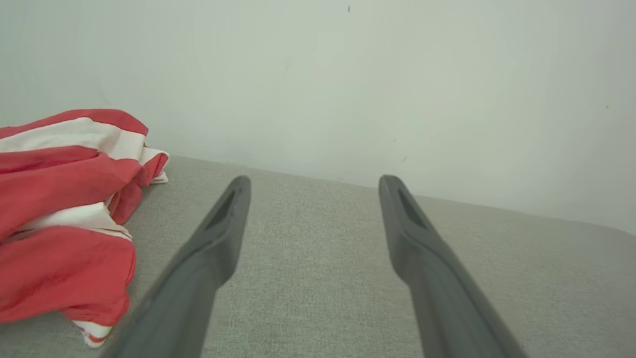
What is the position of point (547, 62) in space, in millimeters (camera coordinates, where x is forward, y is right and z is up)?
(593, 431, 219)

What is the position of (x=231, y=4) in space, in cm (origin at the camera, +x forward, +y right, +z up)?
(51.6, -14.1, 28.7)

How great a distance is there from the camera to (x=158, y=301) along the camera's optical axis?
64 millimetres

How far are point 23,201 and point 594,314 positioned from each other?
20.34 inches

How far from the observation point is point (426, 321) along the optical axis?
0.072 m

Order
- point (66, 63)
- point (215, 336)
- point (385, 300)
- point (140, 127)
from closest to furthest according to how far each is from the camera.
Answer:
1. point (215, 336)
2. point (385, 300)
3. point (140, 127)
4. point (66, 63)

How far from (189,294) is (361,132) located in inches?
22.86

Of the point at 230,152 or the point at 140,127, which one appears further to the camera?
the point at 230,152

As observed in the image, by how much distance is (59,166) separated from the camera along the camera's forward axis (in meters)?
0.225

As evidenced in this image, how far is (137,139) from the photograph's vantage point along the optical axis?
1.145 feet

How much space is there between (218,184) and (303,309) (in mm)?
209

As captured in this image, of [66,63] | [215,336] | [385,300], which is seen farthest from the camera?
[66,63]

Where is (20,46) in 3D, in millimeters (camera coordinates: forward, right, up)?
(515, -509, 227)

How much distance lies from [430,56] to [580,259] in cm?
39.2

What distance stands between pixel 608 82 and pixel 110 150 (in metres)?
0.854

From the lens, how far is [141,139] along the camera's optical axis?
355 mm

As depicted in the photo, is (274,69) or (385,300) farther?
(274,69)

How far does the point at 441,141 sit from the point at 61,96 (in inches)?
28.38

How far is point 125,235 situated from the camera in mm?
245

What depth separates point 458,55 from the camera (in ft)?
1.889

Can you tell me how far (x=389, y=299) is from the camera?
28.5cm

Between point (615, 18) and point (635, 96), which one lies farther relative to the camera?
point (635, 96)

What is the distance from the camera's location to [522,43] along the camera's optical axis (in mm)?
575
